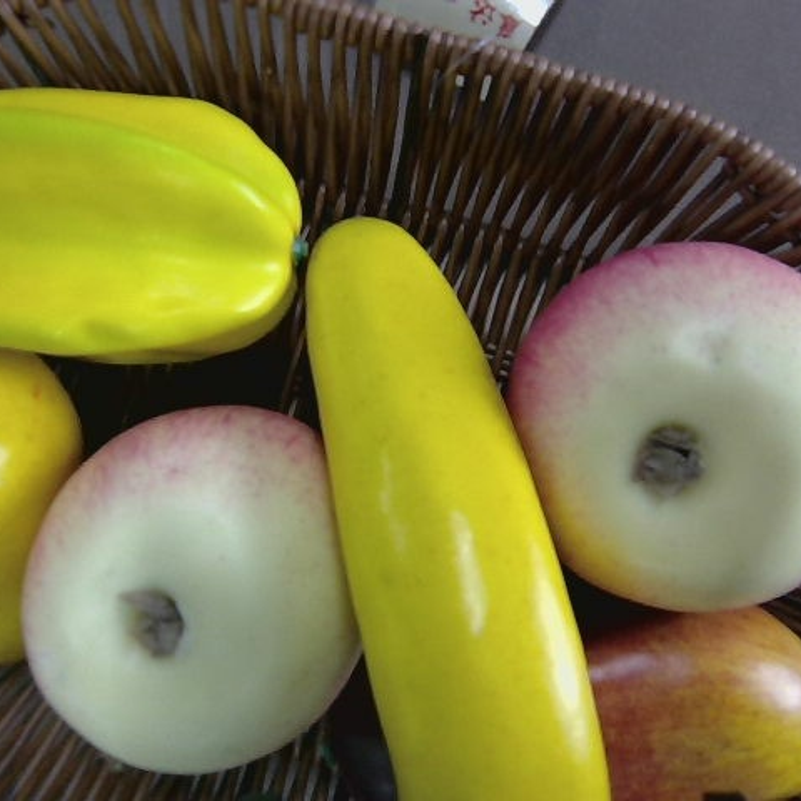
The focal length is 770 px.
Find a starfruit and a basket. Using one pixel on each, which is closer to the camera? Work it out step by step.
Starfruit: pixel (102, 226), depth ~ 16.2 cm
Basket: pixel (528, 167), depth ~ 20.0 cm
Depths: 16.2 < 20.0
Answer: starfruit
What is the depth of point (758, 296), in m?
0.151
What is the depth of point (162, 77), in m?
0.198
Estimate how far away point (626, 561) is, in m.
0.154
